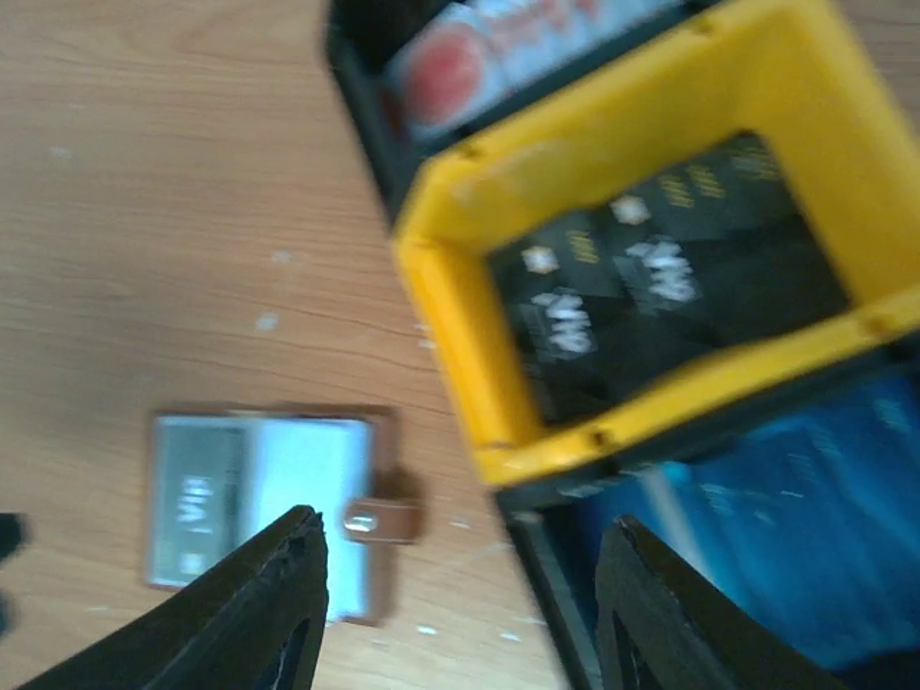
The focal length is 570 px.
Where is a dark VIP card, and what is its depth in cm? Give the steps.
Position in the image: (700, 262)
Opposite edges: (515, 338), (803, 218)
Span in pixels = √((803 − 515)² + (338 − 218)²) = 312 px
Physical span ≈ 13.2 cm
Depth = focal length × physical span / span in pixels = 570 × 13.2 / 312 = 24.1 cm
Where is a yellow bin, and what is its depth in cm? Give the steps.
Position in the image: (778, 71)
Opposite edges: (602, 69), (735, 400)
Span in pixels = √((735 − 602)² + (400 − 69)²) = 357 px
Physical span ≈ 12.1 cm
Depth = focal length × physical span / span in pixels = 570 × 12.1 / 357 = 19.3 cm
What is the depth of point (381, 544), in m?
0.27
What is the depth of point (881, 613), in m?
0.21
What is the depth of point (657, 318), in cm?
24.6
